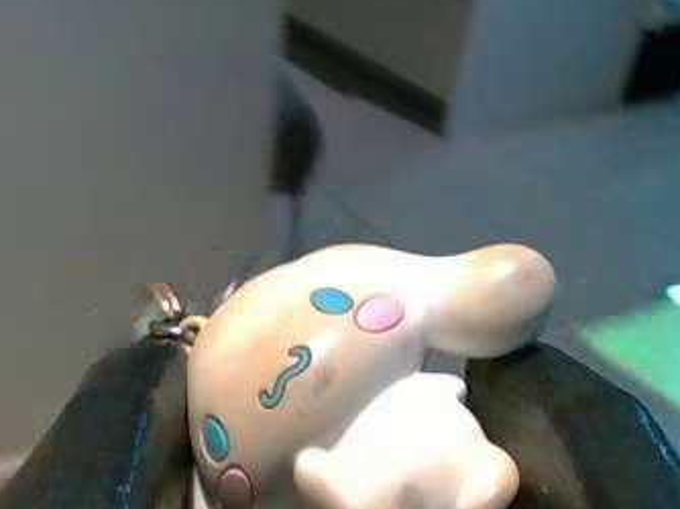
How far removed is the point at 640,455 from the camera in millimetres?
71

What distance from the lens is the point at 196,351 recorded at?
0.289 ft

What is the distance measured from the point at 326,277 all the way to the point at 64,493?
0.116ft

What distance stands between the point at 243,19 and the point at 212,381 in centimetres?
80.8

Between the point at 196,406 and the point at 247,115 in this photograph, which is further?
the point at 247,115

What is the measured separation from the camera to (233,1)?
83.1cm

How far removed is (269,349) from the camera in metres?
0.083

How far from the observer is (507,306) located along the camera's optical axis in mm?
87

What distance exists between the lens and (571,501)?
0.235ft

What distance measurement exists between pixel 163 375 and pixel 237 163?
84.5 cm

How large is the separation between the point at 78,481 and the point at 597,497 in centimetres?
4.2

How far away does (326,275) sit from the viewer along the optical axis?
0.288ft

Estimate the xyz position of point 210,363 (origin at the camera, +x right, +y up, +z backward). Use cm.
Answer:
(-1.4, -1.1, -8.5)

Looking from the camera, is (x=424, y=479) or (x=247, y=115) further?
(x=247, y=115)

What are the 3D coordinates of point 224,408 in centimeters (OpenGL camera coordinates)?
(-1.2, -1.5, -8.2)

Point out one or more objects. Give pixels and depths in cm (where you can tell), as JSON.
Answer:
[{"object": "small metal ring", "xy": [157, 310]}, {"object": "white cartoon-dog keychain charm", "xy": [355, 404], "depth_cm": 8.1}]

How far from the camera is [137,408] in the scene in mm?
76
